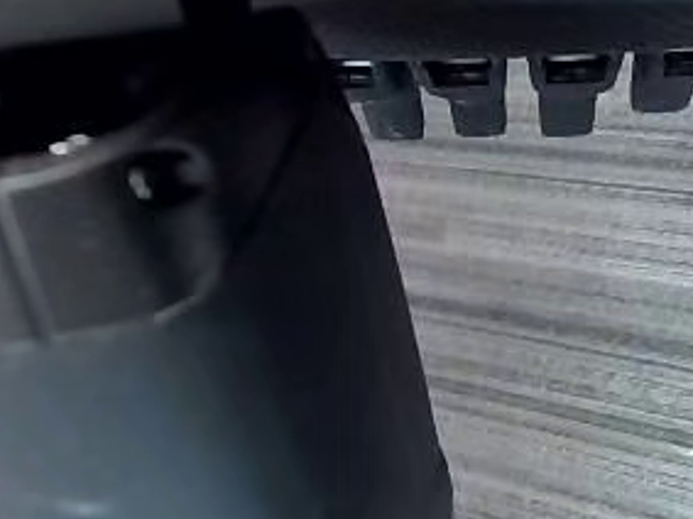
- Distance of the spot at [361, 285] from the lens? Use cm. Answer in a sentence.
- In this image, the depth of the spot at [361, 285] is roughly 6.6 cm.
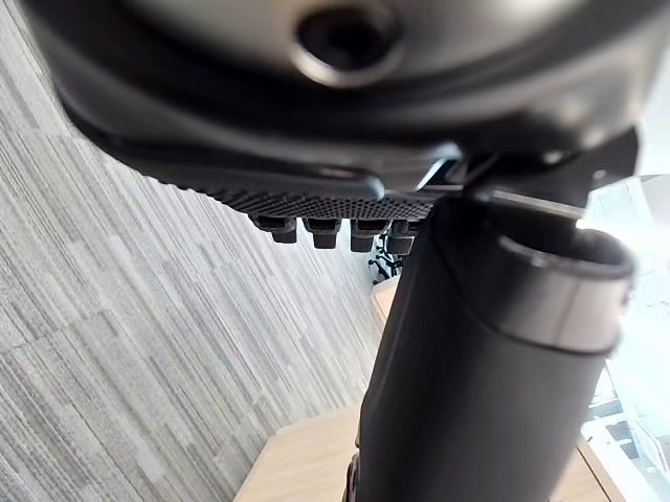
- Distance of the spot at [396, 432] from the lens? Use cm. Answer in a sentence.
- In this image, the depth of the spot at [396, 432] is roughly 6.8 cm.
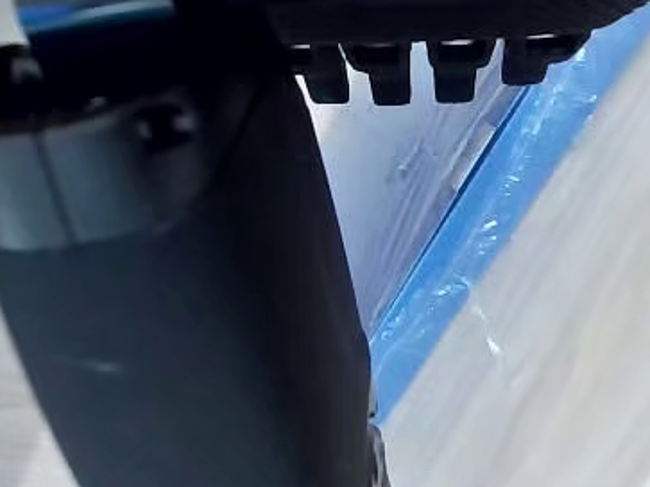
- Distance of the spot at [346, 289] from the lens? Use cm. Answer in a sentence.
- In this image, the depth of the spot at [346, 289] is roughly 8.5 cm.
